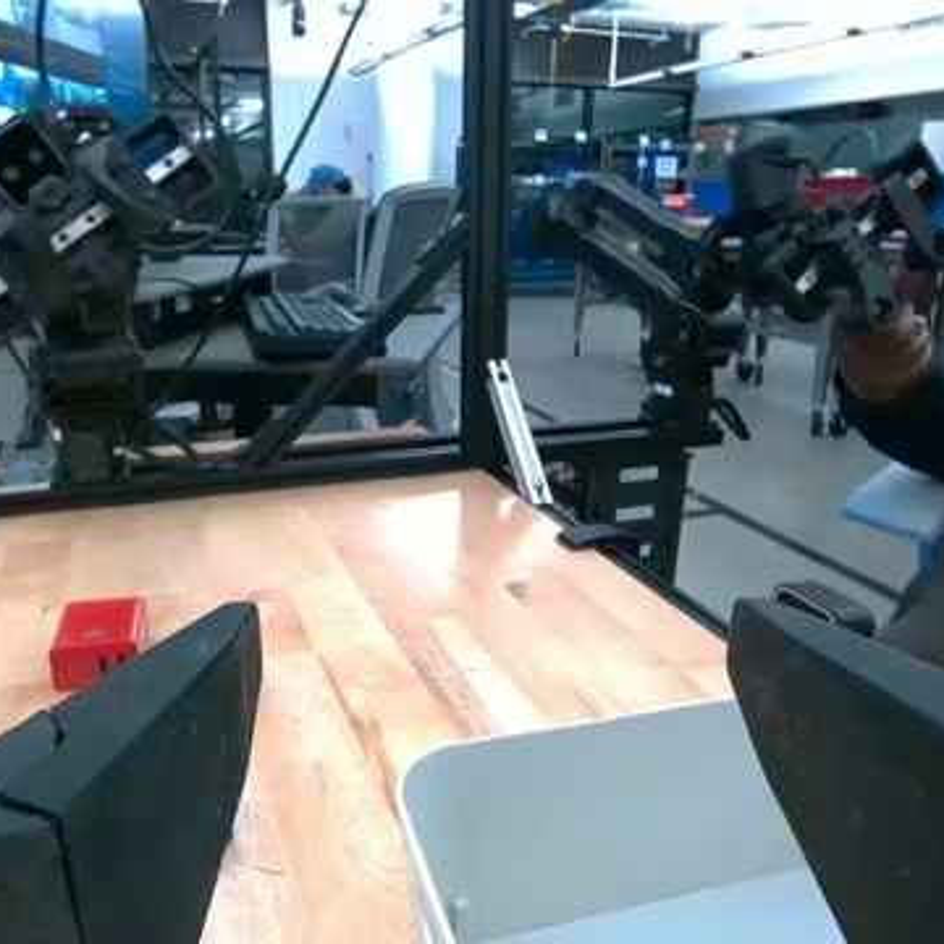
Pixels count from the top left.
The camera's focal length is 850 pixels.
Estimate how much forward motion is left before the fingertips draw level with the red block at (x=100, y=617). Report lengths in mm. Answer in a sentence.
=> Measured along the approach axis, the fingertips are short of the red block at (x=100, y=617) by 314 mm.
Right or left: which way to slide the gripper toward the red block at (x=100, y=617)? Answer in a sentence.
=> With respect to the fingers, the red block at (x=100, y=617) is located on the left.
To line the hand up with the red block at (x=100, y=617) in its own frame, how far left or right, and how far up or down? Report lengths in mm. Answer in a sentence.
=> To center the red block at (x=100, y=617) on the tool axis, the gripper moves 183 mm left and 174 mm down.
